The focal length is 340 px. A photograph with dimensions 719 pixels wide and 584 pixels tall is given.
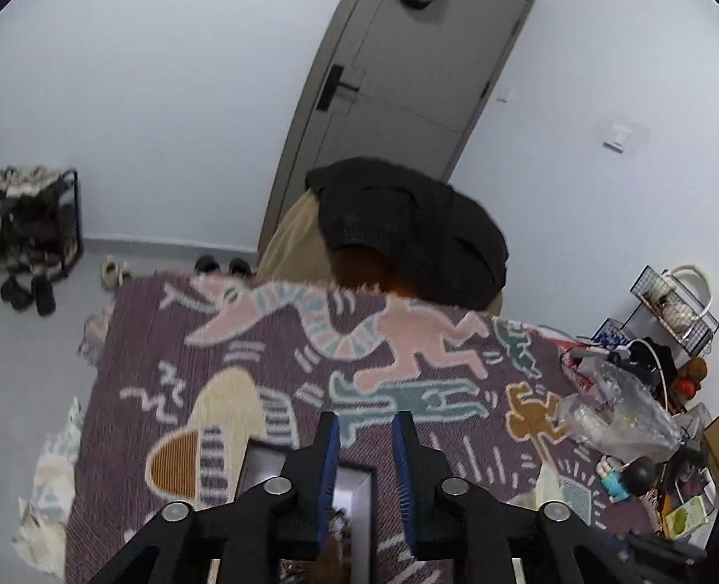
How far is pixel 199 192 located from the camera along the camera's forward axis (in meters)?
1.43

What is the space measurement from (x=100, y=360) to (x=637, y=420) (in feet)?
2.56

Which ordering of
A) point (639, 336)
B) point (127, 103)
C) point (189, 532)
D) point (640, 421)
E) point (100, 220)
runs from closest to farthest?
1. point (189, 532)
2. point (640, 421)
3. point (639, 336)
4. point (127, 103)
5. point (100, 220)

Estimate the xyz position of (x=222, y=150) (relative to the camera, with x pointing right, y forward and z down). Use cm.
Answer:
(-60.9, 135.0, -65.5)

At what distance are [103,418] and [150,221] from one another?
60.15 inches

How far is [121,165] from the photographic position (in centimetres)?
120.2

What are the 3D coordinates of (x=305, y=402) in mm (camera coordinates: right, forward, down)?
(-56, 332, 113)

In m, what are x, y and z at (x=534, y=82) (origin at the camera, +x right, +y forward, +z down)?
(0.785, 1.192, -1.001)

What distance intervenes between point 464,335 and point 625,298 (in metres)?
0.72

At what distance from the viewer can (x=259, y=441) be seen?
224 mm

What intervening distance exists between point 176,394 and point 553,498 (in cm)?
45.8

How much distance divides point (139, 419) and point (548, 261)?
1.27 metres

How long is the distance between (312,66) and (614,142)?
121.7 cm

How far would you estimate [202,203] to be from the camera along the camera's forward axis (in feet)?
4.83

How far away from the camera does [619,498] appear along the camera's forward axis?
325mm

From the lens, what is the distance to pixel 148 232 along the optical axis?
4.771 feet

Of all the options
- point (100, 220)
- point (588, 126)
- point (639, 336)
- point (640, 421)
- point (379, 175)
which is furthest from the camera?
point (100, 220)

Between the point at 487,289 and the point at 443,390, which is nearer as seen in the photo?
the point at 443,390

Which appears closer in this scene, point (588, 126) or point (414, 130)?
point (588, 126)

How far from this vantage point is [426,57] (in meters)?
1.30

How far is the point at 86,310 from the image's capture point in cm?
110.1

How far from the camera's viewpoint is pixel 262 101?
1.27 meters

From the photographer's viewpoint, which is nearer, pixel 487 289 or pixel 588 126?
pixel 487 289
